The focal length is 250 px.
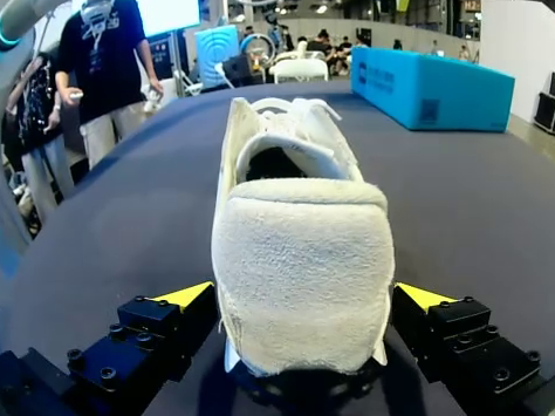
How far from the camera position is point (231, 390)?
0.374ft

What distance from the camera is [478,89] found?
1.051 ft

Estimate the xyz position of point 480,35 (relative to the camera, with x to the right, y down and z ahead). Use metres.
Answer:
(4.525, -3.970, 3.102)

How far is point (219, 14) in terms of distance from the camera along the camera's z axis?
13.585 ft

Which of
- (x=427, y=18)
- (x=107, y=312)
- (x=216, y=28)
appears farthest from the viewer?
(x=427, y=18)

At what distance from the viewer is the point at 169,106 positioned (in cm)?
78.2

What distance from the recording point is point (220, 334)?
145 millimetres

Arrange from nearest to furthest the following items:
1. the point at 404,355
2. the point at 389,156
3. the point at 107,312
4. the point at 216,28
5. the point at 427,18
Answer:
1. the point at 404,355
2. the point at 107,312
3. the point at 389,156
4. the point at 216,28
5. the point at 427,18

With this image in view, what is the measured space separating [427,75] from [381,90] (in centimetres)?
15.4

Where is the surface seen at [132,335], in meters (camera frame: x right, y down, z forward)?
(-0.051, 0.044, 0.066)

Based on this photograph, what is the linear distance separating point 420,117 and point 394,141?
92 mm

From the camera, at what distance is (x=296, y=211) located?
50 mm

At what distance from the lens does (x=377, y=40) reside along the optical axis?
4.858 meters

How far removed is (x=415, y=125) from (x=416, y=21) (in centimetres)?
722.2

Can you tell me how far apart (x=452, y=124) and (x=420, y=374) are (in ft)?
1.493

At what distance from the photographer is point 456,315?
5.8 centimetres

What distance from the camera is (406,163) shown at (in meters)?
0.293

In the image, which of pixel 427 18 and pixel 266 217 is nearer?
pixel 266 217

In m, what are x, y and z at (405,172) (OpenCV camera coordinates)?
(0.158, -0.043, 0.274)

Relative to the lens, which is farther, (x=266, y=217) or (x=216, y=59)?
(x=216, y=59)

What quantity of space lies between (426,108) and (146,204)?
0.467 metres

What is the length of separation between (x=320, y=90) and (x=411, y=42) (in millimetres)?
6473

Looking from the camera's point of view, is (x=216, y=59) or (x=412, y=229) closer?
(x=412, y=229)
